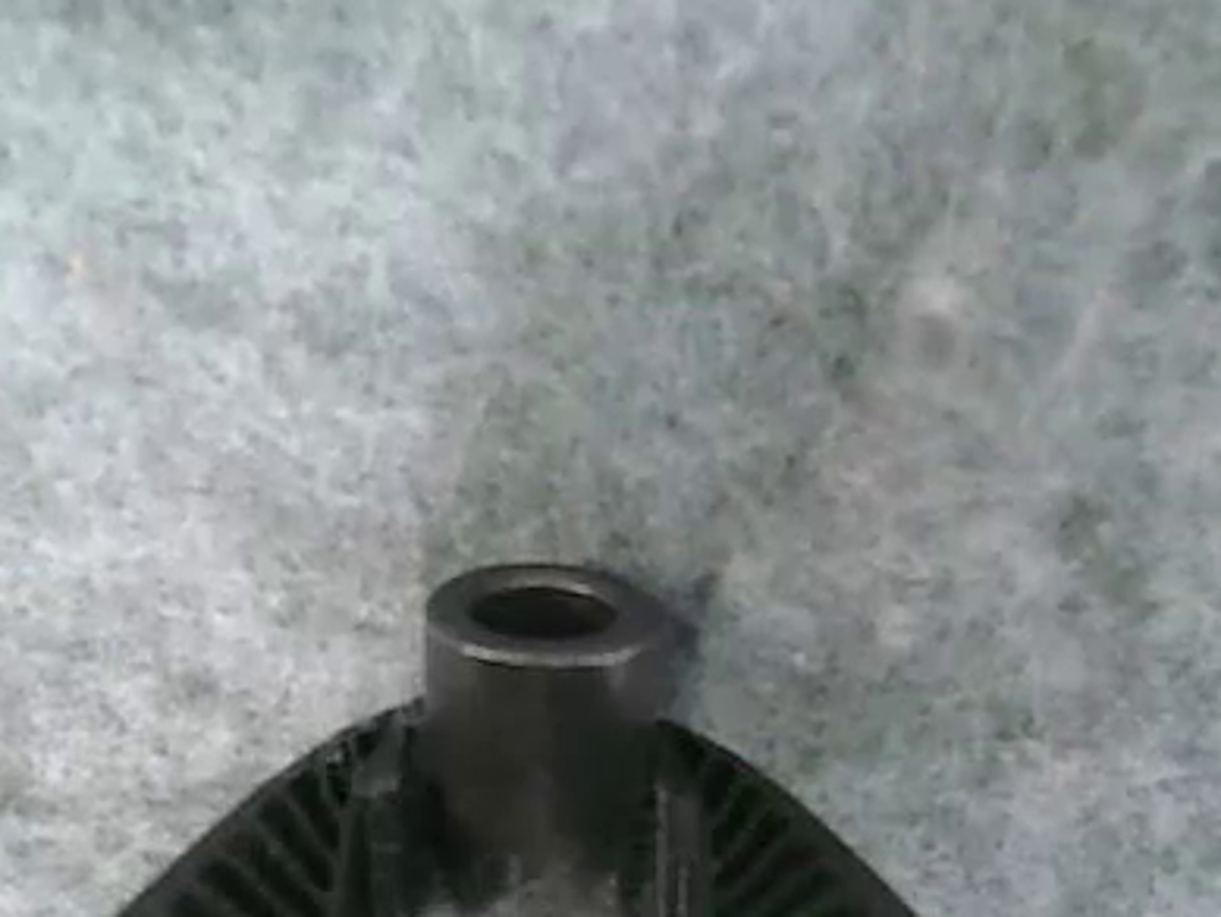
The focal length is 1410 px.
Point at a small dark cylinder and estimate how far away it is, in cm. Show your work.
Pixel: (550, 654)
Edge pixels: (434, 793), (637, 807)
Size in the image = √((637 - 434)² + (807 - 793)²) = 203 px
True size ≈ 1.6 cm
Distance = focal length × true size / size in the image = 1410 × 1.6 / 203 = 11.1 cm
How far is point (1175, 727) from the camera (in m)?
0.124
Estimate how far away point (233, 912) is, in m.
0.097
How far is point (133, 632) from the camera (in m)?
0.123
